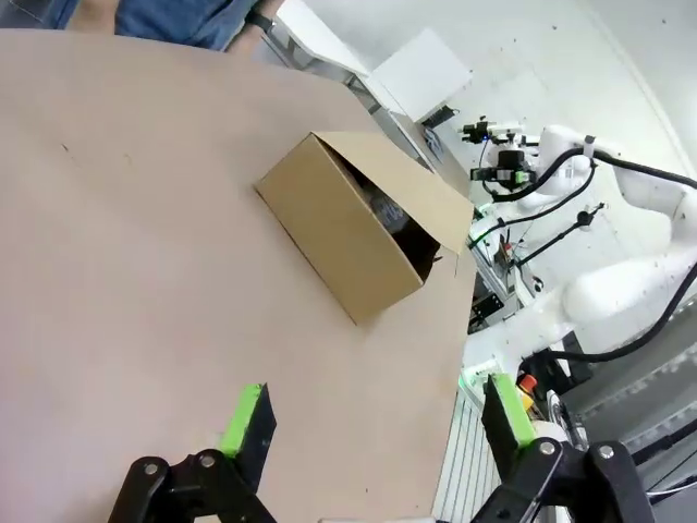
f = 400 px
How far does the camera sit from the spot at pixel 663,72?
The spot at pixel 663,72 sits about 219 cm away.
The spot at pixel 50,203 is how far from the camera?
About 20 cm.
What distance is the spot at pixel 417,73 from the camera at?
Approximately 208 cm.
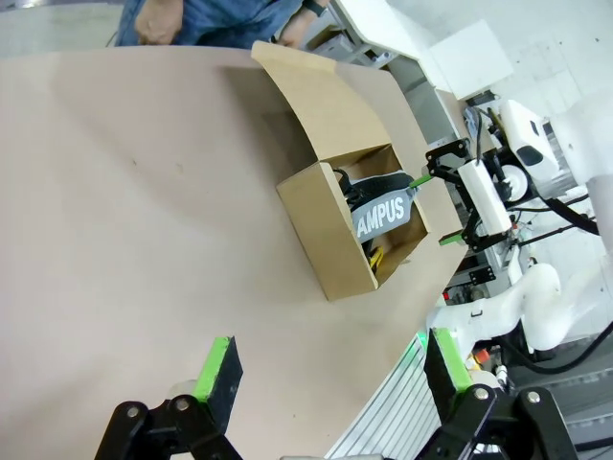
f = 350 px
How far does the camera sit from the spot at pixel 474,275?
The spot at pixel 474,275 sits about 191 cm away.
The spot at pixel 512,29 is how far from the camera?
About 238 cm.
What distance is the spot at pixel 31,404 from the camera at?
Approximately 20 cm.
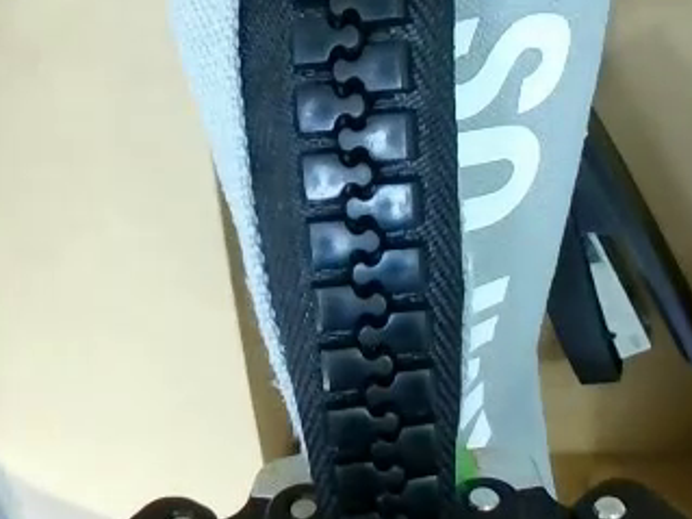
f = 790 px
How far does the camera sit from the spot at pixel 654,20?
The spot at pixel 654,20 sits about 27 cm away.
The spot at pixel 313,342 is how far from the camera?
About 9 cm.
What distance is the spot at pixel 302,268 from the camera at?
Approximately 9 cm.
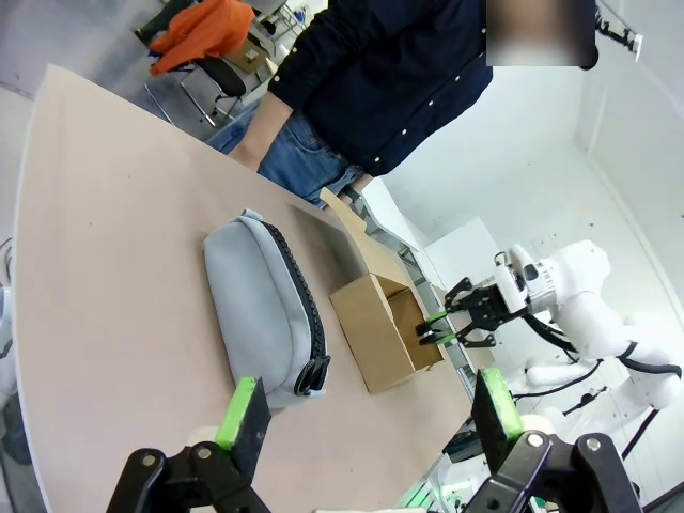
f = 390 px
How far does the camera sit from the spot at pixel 136,224?
The spot at pixel 136,224 sits about 36 cm away.
The spot at pixel 400,217 is how far from the camera?
About 184 cm.
What distance is the spot at pixel 363,133 from the camera at?
Approximately 80 cm.
